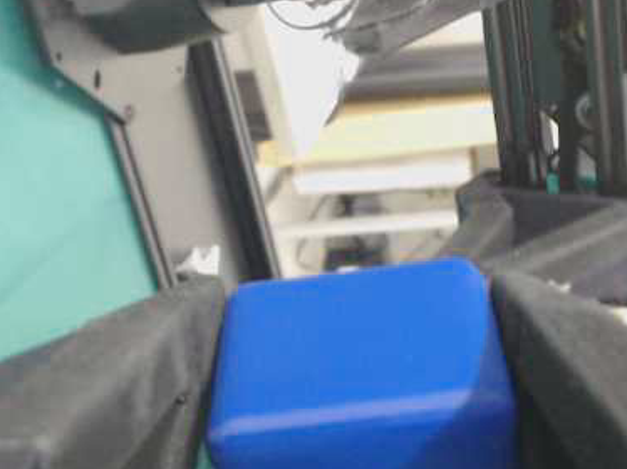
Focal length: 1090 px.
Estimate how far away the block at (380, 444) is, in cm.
13.3
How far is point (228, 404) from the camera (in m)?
0.137
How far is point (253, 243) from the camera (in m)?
0.818
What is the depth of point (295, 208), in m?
2.015
